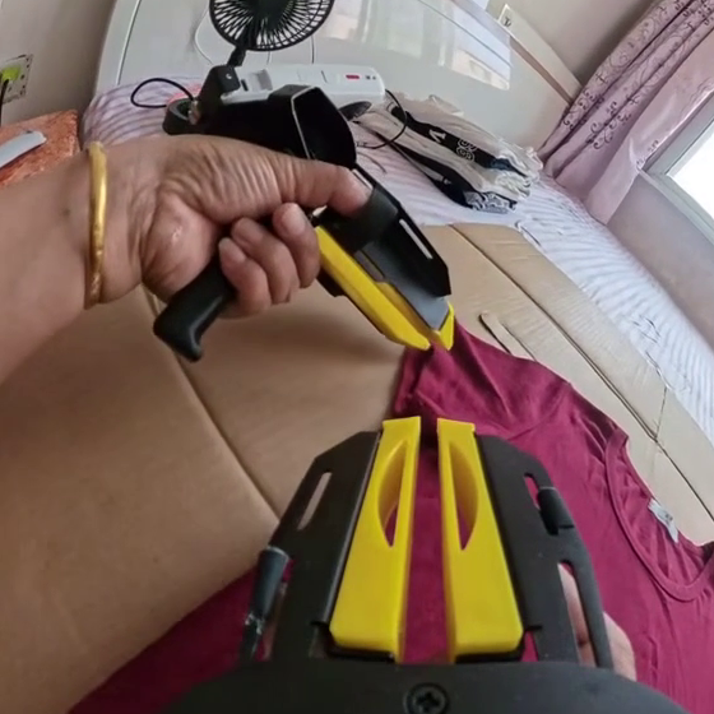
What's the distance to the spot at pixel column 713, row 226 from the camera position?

Roughly 148.9 cm from the viewpoint.

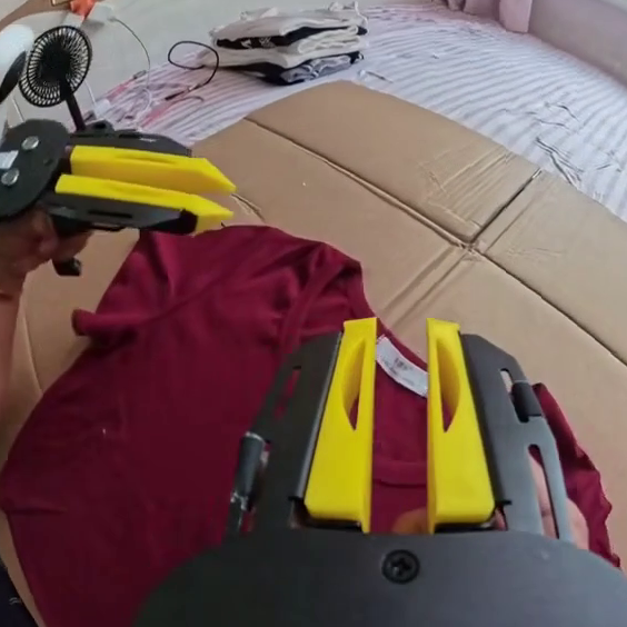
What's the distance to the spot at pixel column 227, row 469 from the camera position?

Roughly 26.2 cm from the viewpoint.

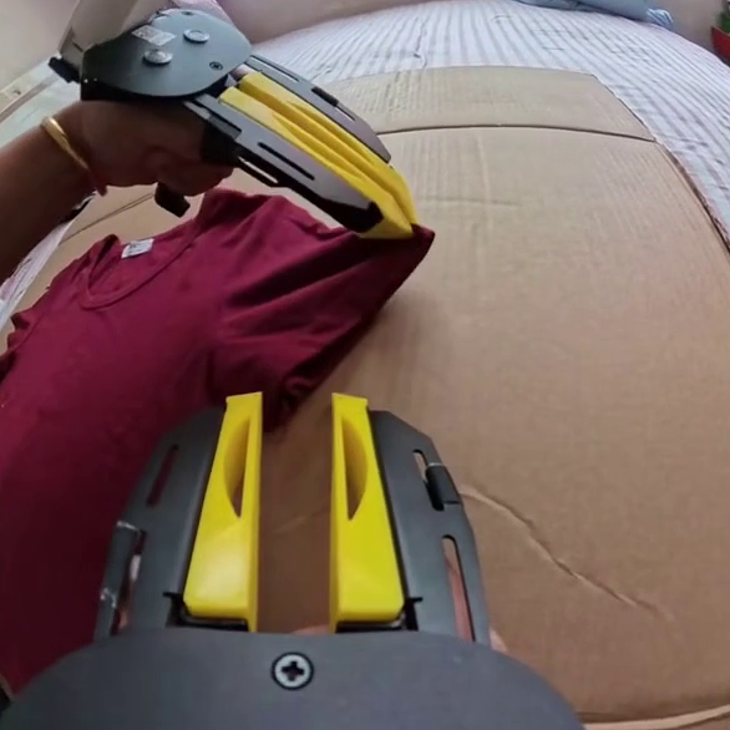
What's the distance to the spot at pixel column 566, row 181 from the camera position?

Roughly 29.9 cm from the viewpoint.

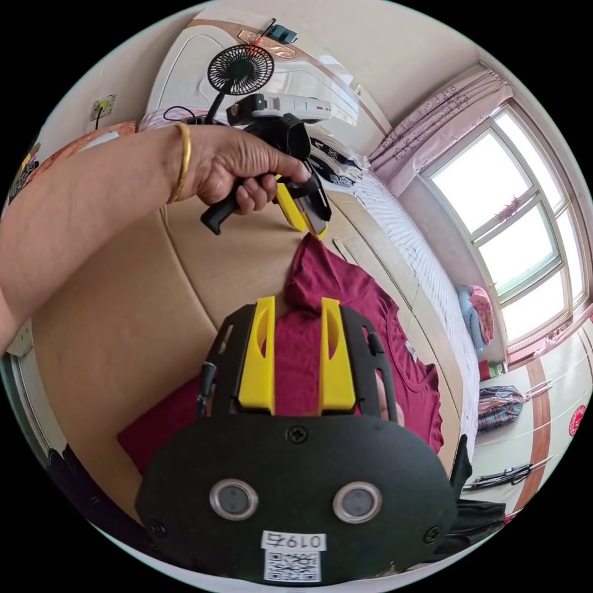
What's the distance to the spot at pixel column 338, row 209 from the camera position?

Roughly 55.8 cm from the viewpoint.

